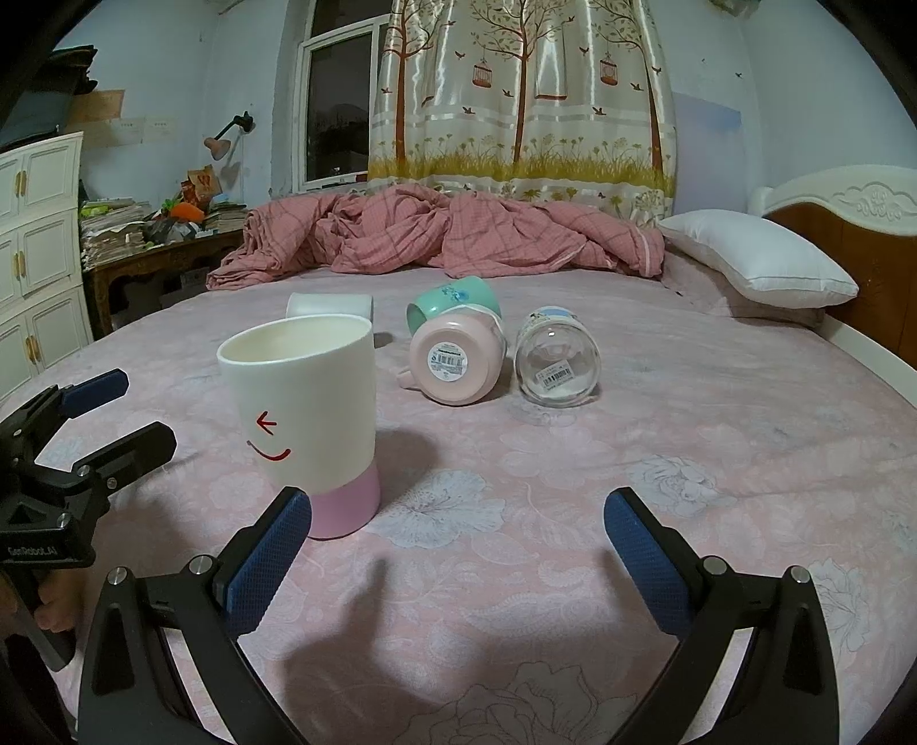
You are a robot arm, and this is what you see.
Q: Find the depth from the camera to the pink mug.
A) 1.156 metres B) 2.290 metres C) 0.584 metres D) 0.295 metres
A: D
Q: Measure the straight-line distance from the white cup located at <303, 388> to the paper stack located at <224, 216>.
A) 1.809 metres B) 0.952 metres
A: A
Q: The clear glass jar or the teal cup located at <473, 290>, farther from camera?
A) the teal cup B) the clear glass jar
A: A
